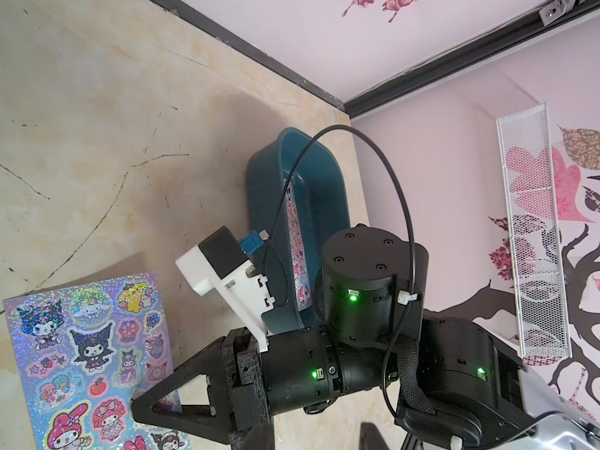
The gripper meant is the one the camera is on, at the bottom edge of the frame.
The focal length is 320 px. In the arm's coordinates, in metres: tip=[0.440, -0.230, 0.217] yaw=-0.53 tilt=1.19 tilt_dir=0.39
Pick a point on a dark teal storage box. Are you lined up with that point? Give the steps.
Dark teal storage box: at (317, 181)
Going straight down, the gripper lands at: (50, 417)
Offset right in the image ~ 0.257 m
Offset up in the image ~ 0.297 m
Image right, in the arm's axes = (cos(yaw), sin(yaw)) = (cos(-0.53), sin(-0.53)) = (0.863, -0.506)
Image up, in the arm's axes = (-sin(yaw), cos(yaw)) = (0.506, 0.863)
Move = offset right * image right + offset up * image up = 0.257 * (0.863, -0.506) + 0.297 * (0.506, 0.863) = (0.372, 0.126) m
Goal = tip + move = (0.440, -0.230) + (0.372, 0.126) = (0.812, -0.104) m
Length of the move = sqrt(0.372**2 + 0.126**2) = 0.393 m
Lined up (within 0.02 m)? 0.393 >= 0.02, so no
